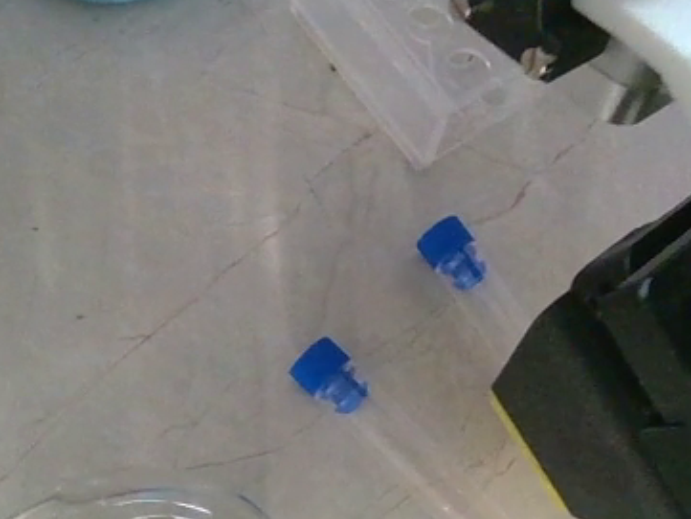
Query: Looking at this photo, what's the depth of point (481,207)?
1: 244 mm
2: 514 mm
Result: 1: 244 mm
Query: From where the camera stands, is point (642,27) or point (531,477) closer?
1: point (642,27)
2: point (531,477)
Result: 1: point (642,27)
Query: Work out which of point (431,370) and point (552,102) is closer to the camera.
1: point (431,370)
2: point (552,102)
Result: 1: point (431,370)
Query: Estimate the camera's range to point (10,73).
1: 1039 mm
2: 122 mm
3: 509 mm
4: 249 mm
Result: 4: 249 mm
